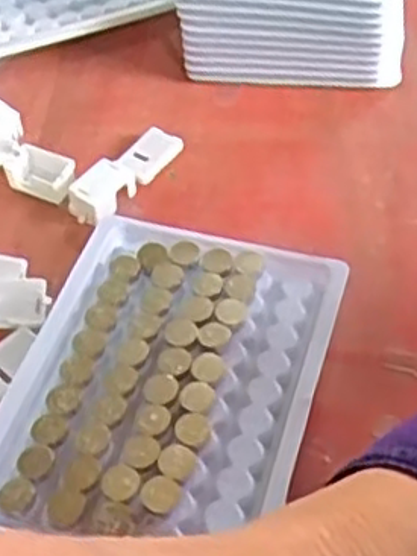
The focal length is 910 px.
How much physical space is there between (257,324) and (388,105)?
0.452 ft

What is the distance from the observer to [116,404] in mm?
300

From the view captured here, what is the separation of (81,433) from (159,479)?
0.102 feet

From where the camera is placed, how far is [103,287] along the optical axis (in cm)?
33.0

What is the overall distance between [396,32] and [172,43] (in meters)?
0.11

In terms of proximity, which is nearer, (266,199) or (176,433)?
(176,433)

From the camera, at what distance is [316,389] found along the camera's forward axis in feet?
1.01

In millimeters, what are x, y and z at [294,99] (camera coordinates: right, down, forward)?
(40, -82, 412)

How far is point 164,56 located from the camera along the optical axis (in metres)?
0.43

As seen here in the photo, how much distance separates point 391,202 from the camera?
1.196 ft

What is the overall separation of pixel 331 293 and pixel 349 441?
0.189 feet

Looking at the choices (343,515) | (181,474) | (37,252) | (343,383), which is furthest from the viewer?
(37,252)

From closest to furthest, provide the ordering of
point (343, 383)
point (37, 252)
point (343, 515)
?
point (343, 515) → point (343, 383) → point (37, 252)

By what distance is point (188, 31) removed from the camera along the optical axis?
0.40 m

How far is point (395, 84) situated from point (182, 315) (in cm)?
16.4

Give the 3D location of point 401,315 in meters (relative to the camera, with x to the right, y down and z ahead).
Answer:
(0.071, 0.014, 0.331)

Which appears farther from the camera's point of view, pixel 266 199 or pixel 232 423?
pixel 266 199

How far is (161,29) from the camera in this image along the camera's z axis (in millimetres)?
433

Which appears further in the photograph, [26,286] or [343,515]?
[26,286]

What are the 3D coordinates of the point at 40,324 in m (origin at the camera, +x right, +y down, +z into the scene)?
(-0.059, 0.016, 0.326)

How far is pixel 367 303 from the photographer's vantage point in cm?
33.4

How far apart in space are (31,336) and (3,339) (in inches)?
0.40

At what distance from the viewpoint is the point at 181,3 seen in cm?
39.0
